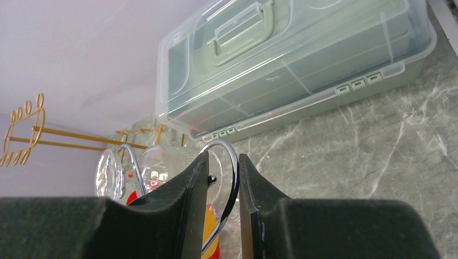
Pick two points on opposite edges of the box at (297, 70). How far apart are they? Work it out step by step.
Physical size ≈ 43.8 cm
Endpoints: (157, 70), (421, 70)
Apparent size = 421 - 157 = 264 px
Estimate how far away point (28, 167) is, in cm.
79.6
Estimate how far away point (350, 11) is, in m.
0.248
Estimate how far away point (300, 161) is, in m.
0.458
